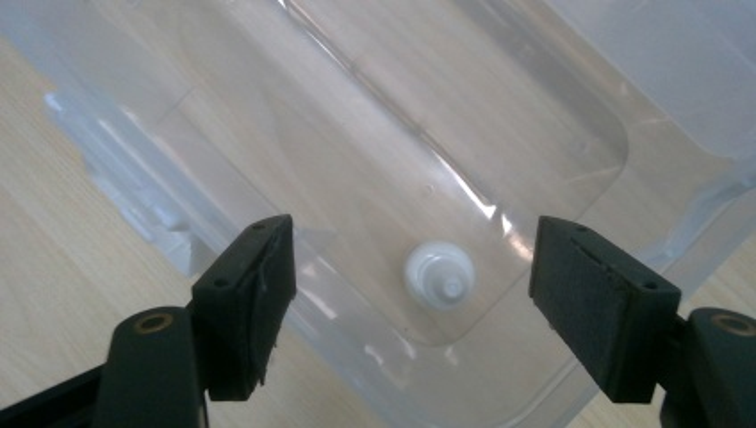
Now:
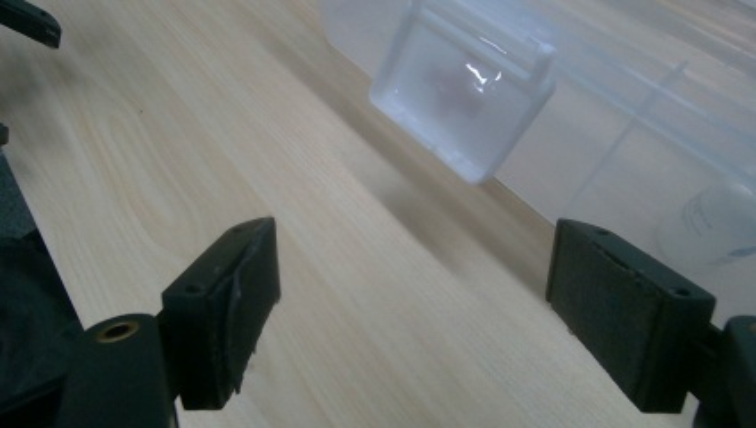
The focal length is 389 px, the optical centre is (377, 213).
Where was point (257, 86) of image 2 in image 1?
[18, 95]
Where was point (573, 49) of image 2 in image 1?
[362, 33]
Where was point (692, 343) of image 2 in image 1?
on the gripper
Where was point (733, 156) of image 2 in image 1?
[489, 169]
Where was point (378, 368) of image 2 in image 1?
hidden
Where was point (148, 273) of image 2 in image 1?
out of view
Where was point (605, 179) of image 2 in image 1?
[370, 199]
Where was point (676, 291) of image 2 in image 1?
on the gripper
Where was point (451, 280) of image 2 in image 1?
hidden
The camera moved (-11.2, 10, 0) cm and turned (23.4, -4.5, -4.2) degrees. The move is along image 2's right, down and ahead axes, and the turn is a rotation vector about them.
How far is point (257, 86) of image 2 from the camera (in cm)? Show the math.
Match in image 1: (18, 95)
Lens distortion: small
Corrected for the turn = (18, 95) rotated by (-23.4, 4.5, 4.2) degrees = (88, 238)
Disparity in x = 88 - 257 = -169 px
Pixels from centre = 88 - 377 = -289 px
Depth = (focal length · move right - pixels from centre · move ahead) / disparity = (389 · (-11.2) - (-289) · 0) / (-169) = (-4356.8 - 0) / (-169) = -4356.8 / (-169) = 25.8 cm
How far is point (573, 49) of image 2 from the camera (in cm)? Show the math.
Match in image 1: (362, 33)
Lens distortion: small
Corrected for the turn = (362, 33) rotated by (-23.4, 4.5, 4.2) degrees = (399, 204)
Disparity in x = 399 - 573 = -174 px
Pixels from centre = 399 - 377 = 22 px
Depth = (focal length · move right - pixels from centre · move ahead) / disparity = (389 · (-11.2) - 22 · 0) / (-174) = (-4356.8 - 0) / (-174) = -4356.8 / (-174) = 25.0 cm
